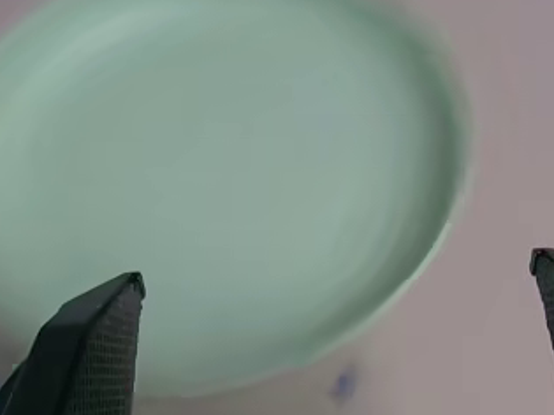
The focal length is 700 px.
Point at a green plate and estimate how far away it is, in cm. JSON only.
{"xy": [206, 164], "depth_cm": 26.3}
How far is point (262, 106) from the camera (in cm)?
27.4
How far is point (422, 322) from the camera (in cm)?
24.2
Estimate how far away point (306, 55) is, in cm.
28.3
